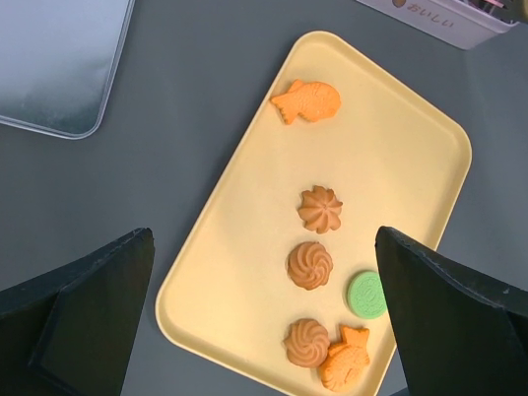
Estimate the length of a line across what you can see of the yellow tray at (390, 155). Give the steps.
Actual size ≈ 30.7 cm
Opposite edges: (250, 378), (398, 81)
Size in the image = √((398 - 250)² + (378 - 81)²) = 332 px
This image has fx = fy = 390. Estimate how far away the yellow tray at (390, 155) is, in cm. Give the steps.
Depth = focal length × actual size / size in the image = 390 × 30.7 / 332 = 36.1 cm
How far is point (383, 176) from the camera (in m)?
0.377
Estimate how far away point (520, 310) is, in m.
0.069
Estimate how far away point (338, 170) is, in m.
0.363
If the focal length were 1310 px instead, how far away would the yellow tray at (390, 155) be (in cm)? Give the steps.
Depth = focal length × actual size / size in the image = 1310 × 30.7 / 332 = 121.1 cm
